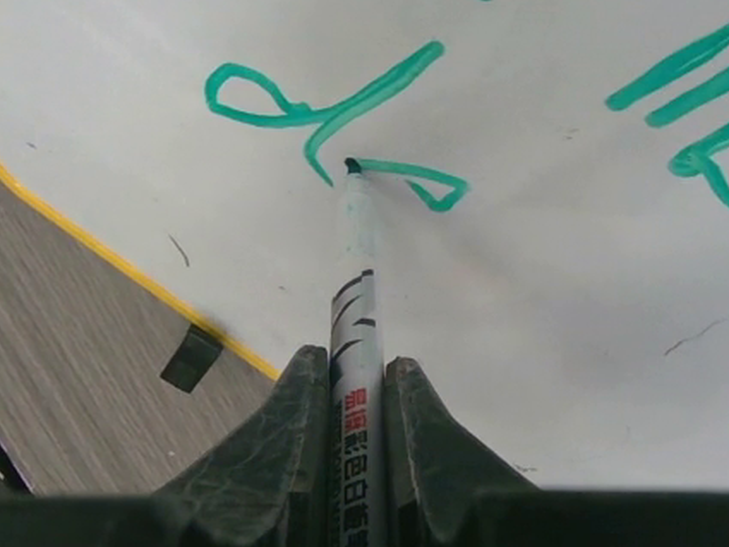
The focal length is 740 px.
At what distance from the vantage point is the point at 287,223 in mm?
204

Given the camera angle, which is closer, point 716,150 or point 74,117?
point 716,150

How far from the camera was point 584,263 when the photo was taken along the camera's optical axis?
0.551 ft

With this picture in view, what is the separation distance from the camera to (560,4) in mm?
129

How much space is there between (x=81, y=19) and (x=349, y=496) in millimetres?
138

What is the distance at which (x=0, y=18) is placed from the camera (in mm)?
194

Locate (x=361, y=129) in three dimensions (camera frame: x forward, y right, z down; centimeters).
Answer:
(16.9, -0.1, -3.3)

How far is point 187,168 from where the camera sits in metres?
0.20

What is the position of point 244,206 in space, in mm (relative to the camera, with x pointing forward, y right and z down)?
(207, -33, -18)

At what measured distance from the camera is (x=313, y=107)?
0.558 ft

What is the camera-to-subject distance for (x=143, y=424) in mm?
296

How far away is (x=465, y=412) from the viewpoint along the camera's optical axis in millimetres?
232

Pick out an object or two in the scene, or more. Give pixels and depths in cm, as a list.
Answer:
- letter (333,119): 17.0 cm
- marker (357,359): 13.7 cm

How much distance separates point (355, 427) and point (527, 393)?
4.04 inches

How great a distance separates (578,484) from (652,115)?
13.8 centimetres

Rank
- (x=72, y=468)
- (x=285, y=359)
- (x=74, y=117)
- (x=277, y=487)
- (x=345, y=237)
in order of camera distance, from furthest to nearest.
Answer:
1. (x=72, y=468)
2. (x=285, y=359)
3. (x=74, y=117)
4. (x=345, y=237)
5. (x=277, y=487)

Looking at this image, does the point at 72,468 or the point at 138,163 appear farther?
the point at 72,468

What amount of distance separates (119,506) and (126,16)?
163mm
